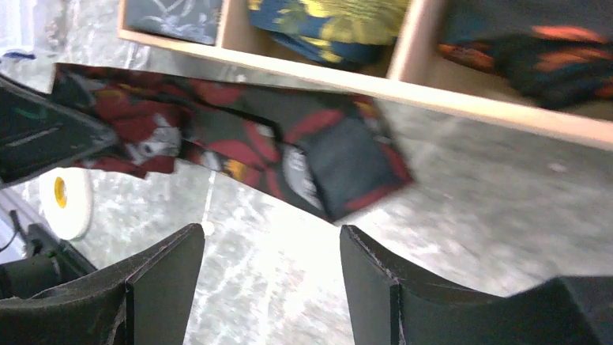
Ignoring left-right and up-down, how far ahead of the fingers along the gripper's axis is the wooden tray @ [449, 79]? Approximately 2.9 in
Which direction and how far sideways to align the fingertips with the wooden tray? Right: 3.5 in
